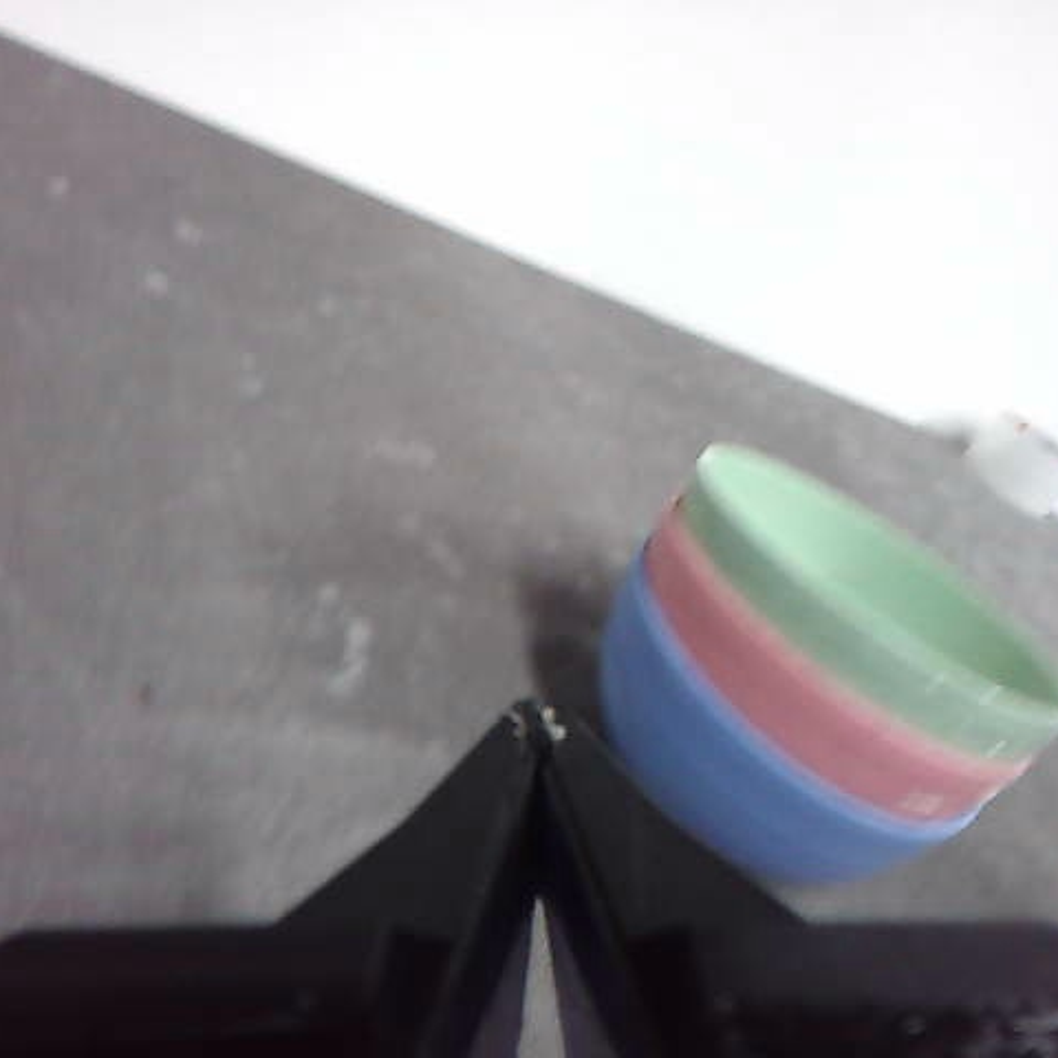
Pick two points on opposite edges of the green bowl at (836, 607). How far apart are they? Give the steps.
True size ≈ 13.3 cm
Edge pixels: (694, 473), (1050, 740)
Apparent size = √((1050 − 694)² + (740 − 473)²) = 445 px
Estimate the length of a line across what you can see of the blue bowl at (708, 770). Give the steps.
True size ≈ 11.5 cm
Edge pixels: (601, 645), (885, 865)
Apparent size = √((885 − 601)² + (865 − 645)²) = 359 px
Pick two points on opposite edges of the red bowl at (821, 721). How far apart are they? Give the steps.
True size ≈ 12.2 cm
Edge pixels: (649, 571), (975, 808)
Apparent size = √((975 − 649)² + (808 − 571)²) = 403 px
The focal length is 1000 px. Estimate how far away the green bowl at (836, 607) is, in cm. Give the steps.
Depth = focal length × true size / apparent size = 1000 × 13.3 / 445 = 29.9 cm
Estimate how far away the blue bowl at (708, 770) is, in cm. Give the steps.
Depth = focal length × true size / apparent size = 1000 × 11.5 / 359 = 32.0 cm
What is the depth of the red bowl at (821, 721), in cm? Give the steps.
Depth = focal length × true size / apparent size = 1000 × 12.2 / 403 = 30.3 cm
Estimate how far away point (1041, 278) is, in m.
1.032
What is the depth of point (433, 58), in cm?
74.1
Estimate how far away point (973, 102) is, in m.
0.879
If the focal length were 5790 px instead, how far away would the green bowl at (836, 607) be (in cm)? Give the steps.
Depth = focal length × true size / apparent size = 5790 × 13.3 / 445 = 173.0 cm
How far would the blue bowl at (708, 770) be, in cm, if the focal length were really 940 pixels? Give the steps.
Depth = focal length × true size / apparent size = 940 × 11.5 / 359 = 30.1 cm
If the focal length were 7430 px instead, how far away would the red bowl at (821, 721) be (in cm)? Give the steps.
Depth = focal length × true size / apparent size = 7430 × 12.2 / 403 = 224.9 cm
